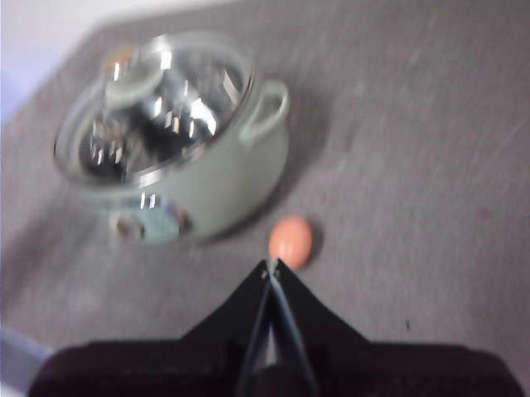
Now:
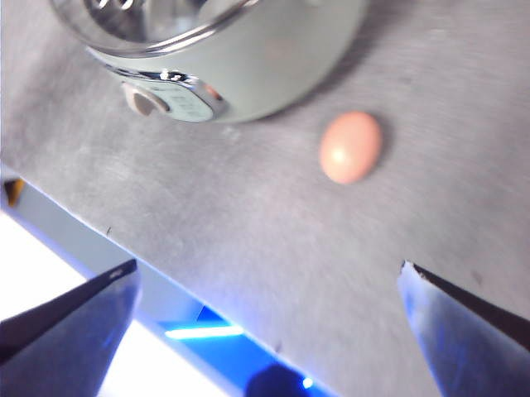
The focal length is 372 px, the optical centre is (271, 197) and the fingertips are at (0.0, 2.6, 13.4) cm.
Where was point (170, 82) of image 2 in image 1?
[146, 209]
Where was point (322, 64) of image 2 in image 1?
[260, 188]
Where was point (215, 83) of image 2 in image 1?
[184, 202]
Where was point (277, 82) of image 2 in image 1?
[228, 200]
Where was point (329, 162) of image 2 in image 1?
[277, 255]
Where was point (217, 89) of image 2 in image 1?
[184, 208]
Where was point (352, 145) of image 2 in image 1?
[293, 241]
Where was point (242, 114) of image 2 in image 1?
[203, 230]
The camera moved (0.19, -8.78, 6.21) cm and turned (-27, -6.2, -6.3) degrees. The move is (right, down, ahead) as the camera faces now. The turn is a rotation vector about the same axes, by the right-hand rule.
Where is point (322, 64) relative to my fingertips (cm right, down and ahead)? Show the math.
Match in image 1: (260, 188)
Lens distortion: small
With the camera's turn undone = (260, 188) rotated by (27, 6.2, 6.3) degrees = (314, -3)
Parallax in y = -3 - 64 = -67 px
Pixels from centre = -3 - 197 = -200 px
Depth = (focal length · move down - pixels from centre · move ahead) / parallax = (372 · (-8.78) - (-200) · 6.21) / (-67) = (-3266.16 - (-1242)) / (-67) = -2024.16 / (-67) = 30.2 cm
Right of the camera = (x - centre x) · depth / focal length = (322 - 271) · 30.2 / 372 = 4.1 cm
Down from the camera = (y - centre y) · depth / focal length = (64 - 197) · 30.2 / 372 = -10.8 cm
From the fingertips = (right, down, depth) - fingertips = (4.1, -10.8, 30.2) - (0.0, 2.6, 13.4) = (4.1, -13.4, 16.8) cm
Between the fingers? no
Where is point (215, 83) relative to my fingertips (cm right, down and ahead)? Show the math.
Match in image 1: (184, 202)
Lens distortion: small
With the camera's turn undone = (184, 202) rotated by (27, 6.2, 6.3) degrees = (229, 7)
Parallax in y = 7 - 83 = -76 px
Pixels from centre = 7 - 197 = -190 px
Depth = (focal length · move down - pixels from centre · move ahead) / parallax = (372 · (-8.78) - (-190) · 6.21) / (-76) = (-3266.16 - (-1179.9)) / (-76) = -2086.26 / (-76) = 27.5 cm
Right of the camera = (x - centre x) · depth / focal length = (215 - 271) · 27.5 / 372 = -4.1 cm
Down from the camera = (y - centre y) · depth / focal length = (83 - 197) · 27.5 / 372 = -8.4 cm
From the fingertips = (right, down, depth) - fingertips = (-4.1, -8.4, 27.5) - (0.0, 2.6, 13.4) = (-4.1, -11.0, 14.1) cm
Between the fingers? no
